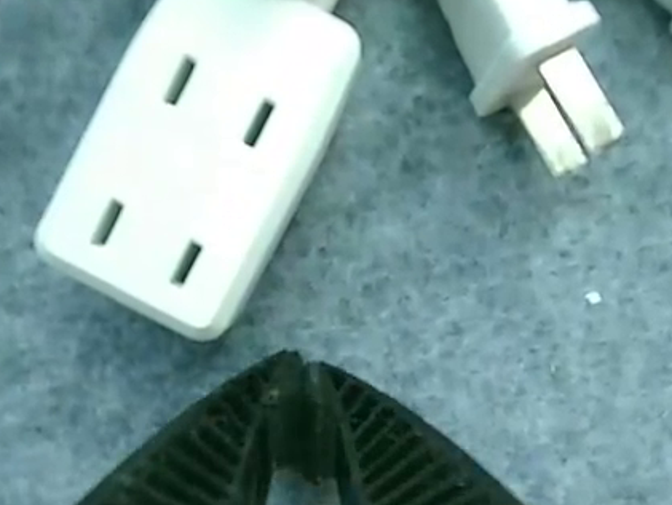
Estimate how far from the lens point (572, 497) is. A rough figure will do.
It's about 12 cm away.
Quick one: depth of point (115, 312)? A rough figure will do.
Roughly 12 cm from the viewpoint.
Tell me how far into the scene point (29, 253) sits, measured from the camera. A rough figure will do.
Around 12 cm.
